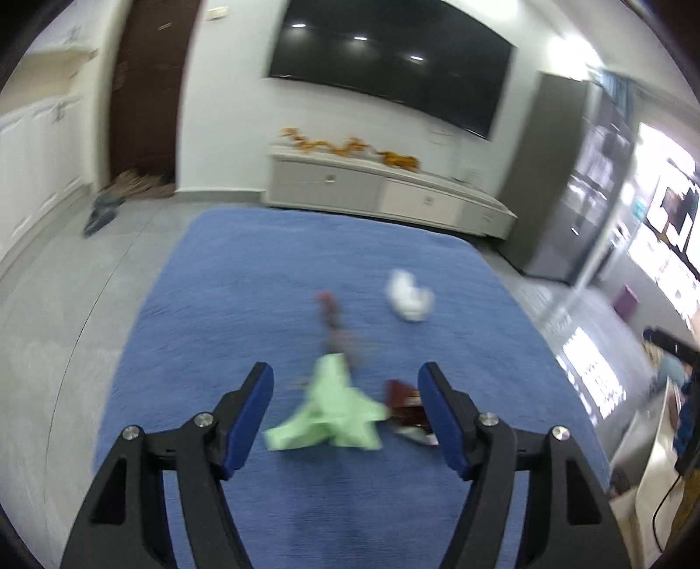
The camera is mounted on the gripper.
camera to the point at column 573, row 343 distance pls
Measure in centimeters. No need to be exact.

127

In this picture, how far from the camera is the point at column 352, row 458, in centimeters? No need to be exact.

18

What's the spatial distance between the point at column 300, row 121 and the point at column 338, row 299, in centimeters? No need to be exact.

142

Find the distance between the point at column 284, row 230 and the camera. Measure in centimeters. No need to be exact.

42

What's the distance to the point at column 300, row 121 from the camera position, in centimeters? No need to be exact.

130

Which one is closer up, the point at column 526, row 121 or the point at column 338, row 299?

point at column 338, row 299

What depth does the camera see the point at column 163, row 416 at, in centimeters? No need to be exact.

16

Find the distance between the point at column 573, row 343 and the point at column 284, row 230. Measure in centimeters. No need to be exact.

185

